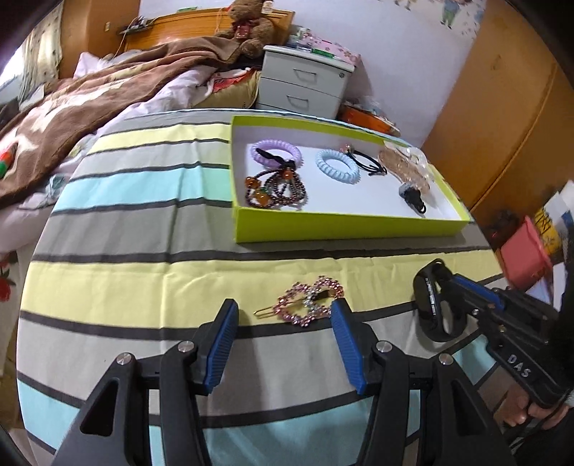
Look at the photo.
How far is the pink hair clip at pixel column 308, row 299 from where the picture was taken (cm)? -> 13.5 centimetres
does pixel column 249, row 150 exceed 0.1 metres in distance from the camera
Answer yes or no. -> yes
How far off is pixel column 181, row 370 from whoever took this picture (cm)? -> 6.3 centimetres
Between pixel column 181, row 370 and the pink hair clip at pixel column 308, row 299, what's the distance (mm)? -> 89 millimetres
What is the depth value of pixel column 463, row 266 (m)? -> 0.197 metres
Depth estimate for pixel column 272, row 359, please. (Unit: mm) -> 113 millimetres
